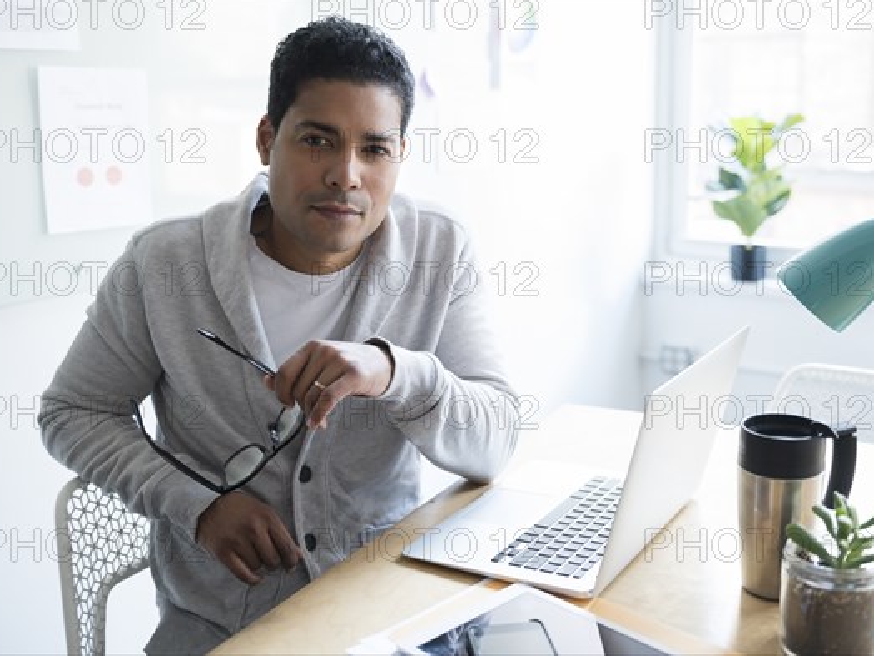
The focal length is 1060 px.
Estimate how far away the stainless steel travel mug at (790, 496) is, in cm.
111.9
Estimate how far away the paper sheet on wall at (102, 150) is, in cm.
164.8
